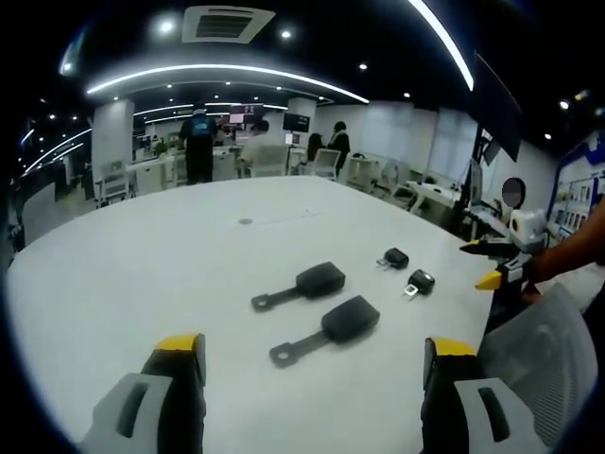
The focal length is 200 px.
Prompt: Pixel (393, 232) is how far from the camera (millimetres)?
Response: 615

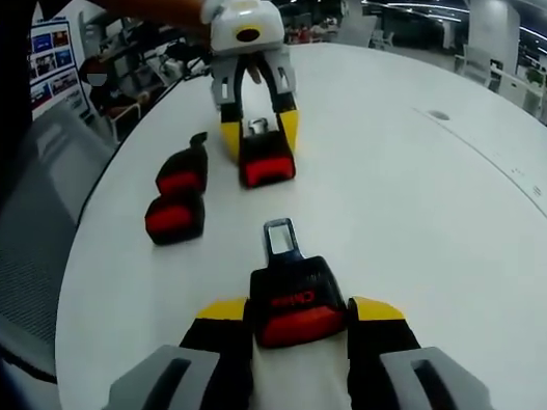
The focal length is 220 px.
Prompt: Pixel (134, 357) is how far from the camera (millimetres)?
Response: 105

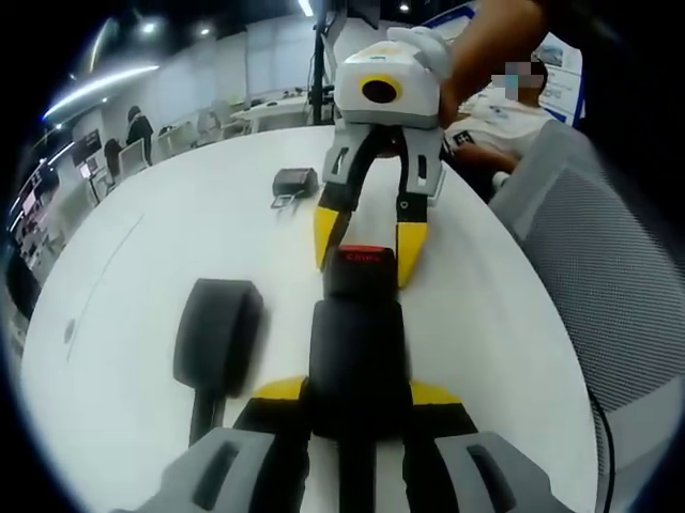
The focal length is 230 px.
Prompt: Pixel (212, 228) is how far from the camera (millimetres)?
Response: 219

